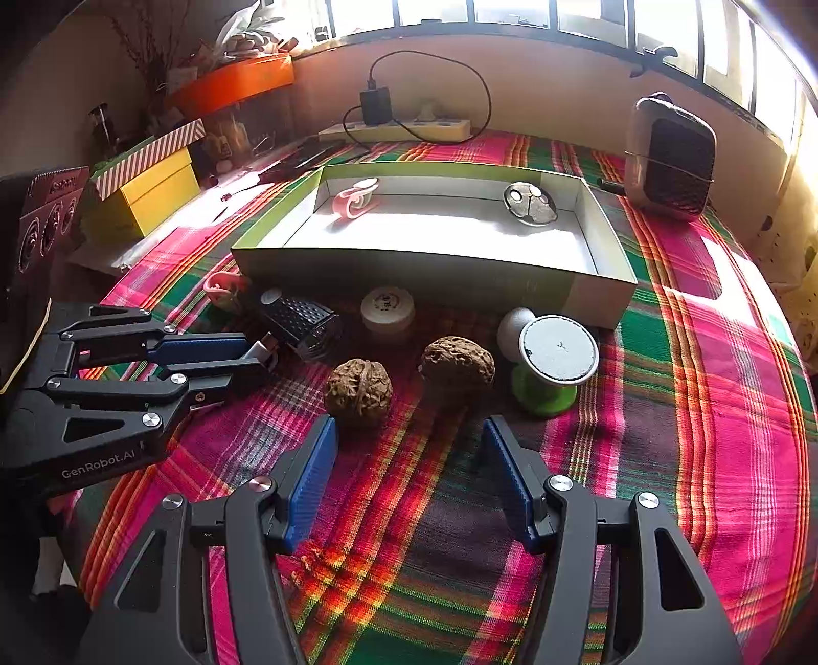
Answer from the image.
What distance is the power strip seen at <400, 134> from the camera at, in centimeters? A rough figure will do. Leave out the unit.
42
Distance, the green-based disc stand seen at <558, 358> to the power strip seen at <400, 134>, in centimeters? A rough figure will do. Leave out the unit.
46
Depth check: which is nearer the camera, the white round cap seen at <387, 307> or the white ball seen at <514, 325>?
white ball
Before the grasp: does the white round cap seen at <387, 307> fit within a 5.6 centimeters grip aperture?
Yep
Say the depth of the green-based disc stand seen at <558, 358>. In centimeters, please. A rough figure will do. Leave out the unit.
11
